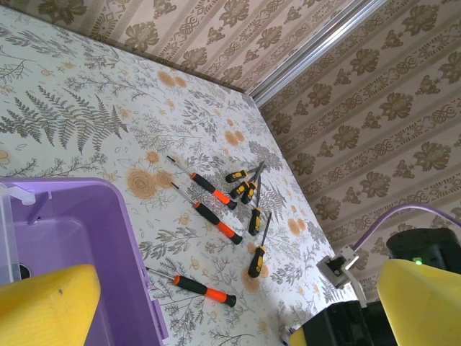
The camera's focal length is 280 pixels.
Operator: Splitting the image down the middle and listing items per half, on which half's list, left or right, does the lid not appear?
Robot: right
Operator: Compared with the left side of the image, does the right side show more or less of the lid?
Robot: less
